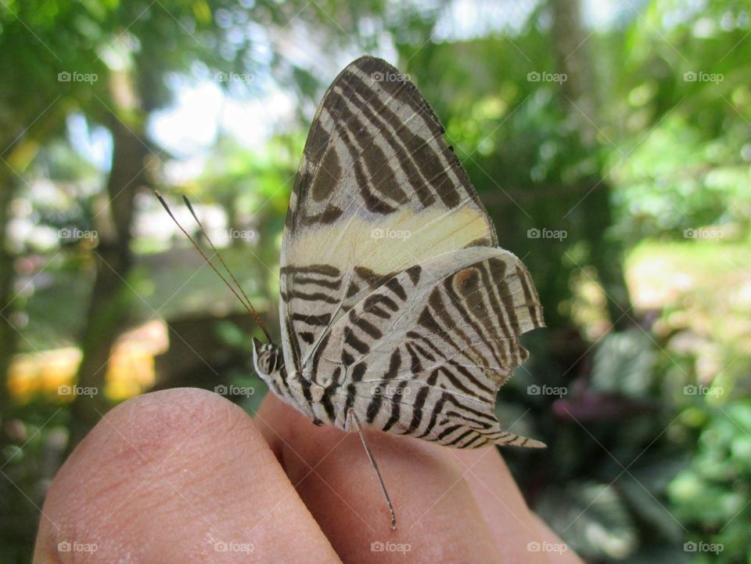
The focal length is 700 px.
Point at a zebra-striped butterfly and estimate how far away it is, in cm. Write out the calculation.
Pixel: (393, 276)
Endpoints: (358, 60), (393, 522)
Span in the image = √((393 - 358)² + (522 - 60)²) = 463 px
Actual span ≈ 4.4 cm
Distance = focal length × actual span / span in the image = 700 × 4.4 / 463 = 6.7 cm
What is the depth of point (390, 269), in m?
0.068
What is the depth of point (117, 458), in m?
0.058
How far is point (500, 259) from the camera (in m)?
0.068
